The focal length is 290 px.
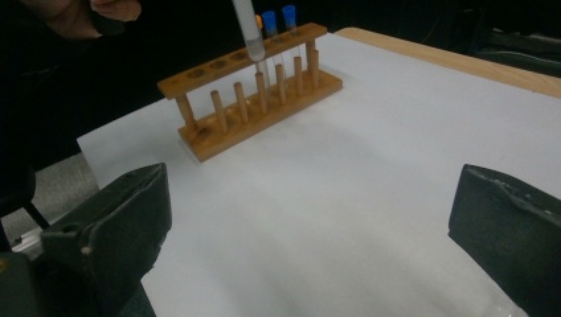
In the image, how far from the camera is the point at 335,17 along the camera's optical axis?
3.987 feet

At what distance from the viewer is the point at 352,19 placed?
127.0 centimetres

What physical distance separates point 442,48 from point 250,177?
1.555 metres

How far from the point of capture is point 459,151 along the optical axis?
1.034 ft

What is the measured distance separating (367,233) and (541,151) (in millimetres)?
216

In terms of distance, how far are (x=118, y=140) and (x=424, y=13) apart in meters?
1.509

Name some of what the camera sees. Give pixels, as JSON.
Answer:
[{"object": "wooden rack", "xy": [258, 99]}, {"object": "tube", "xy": [248, 31]}]

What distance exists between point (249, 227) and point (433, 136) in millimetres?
238

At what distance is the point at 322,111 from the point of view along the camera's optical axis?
0.401m

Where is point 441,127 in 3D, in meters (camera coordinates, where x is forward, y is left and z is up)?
(0.348, -0.196, 0.037)

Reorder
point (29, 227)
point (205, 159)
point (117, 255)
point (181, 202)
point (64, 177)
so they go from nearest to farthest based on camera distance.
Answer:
point (117, 255), point (181, 202), point (205, 159), point (29, 227), point (64, 177)

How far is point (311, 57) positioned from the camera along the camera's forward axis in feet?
1.354

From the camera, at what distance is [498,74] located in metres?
0.450

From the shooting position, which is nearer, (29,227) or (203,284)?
(203,284)

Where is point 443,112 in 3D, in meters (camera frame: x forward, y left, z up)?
(0.368, -0.211, 0.058)

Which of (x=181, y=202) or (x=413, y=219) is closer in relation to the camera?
(x=413, y=219)

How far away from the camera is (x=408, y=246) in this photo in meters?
0.243

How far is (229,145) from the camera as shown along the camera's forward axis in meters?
0.362
